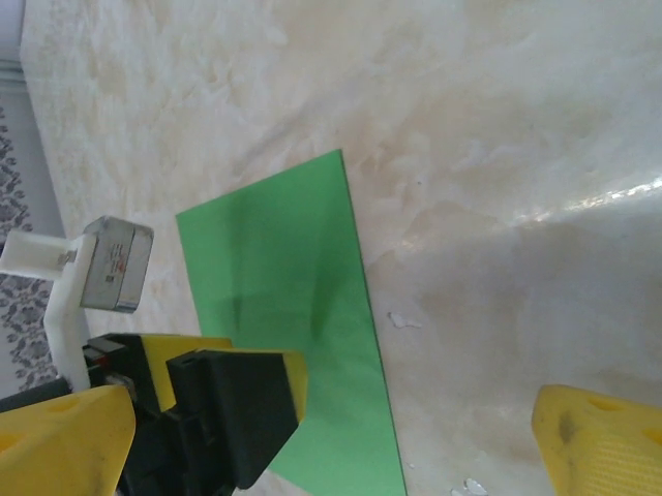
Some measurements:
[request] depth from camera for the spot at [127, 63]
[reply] Approximately 34.3 cm.
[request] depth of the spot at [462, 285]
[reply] Around 15.0 cm.
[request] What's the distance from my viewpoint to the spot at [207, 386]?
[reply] Estimated at 16.7 cm.
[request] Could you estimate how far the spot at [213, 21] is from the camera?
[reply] 23.6 cm or so.
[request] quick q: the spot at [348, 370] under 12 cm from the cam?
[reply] no
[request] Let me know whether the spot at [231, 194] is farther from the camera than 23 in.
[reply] no
